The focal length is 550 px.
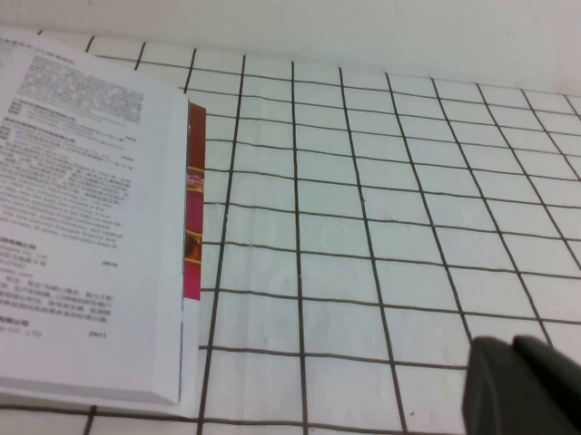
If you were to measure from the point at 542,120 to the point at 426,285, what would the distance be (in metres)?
0.299

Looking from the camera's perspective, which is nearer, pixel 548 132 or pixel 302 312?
pixel 302 312

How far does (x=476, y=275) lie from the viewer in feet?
1.203

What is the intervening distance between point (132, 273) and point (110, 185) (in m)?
0.081

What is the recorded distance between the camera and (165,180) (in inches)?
15.00

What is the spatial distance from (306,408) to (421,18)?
16.50 inches

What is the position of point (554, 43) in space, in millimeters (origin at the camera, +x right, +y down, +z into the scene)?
(271, -190, 567)

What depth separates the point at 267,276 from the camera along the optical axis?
336mm

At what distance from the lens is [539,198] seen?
0.449 meters

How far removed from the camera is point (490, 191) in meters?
0.446

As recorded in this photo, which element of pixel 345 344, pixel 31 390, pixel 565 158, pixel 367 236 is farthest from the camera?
pixel 565 158

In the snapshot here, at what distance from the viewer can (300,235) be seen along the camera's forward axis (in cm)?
37.0

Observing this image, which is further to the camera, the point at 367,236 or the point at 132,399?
the point at 367,236

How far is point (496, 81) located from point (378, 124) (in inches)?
7.16

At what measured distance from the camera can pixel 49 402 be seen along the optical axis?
9.91 inches

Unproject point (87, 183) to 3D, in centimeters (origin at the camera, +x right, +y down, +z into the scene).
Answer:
(-13.2, -3.0, 36.3)

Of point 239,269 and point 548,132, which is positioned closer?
point 239,269

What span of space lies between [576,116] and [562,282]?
27.5 cm

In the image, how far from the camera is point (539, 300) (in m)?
0.359

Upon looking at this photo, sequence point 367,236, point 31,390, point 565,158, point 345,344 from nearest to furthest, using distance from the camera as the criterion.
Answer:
point 31,390 < point 345,344 < point 367,236 < point 565,158

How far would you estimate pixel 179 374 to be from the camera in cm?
27.0

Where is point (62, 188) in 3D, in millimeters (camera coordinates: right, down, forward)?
(-145, -26, 354)
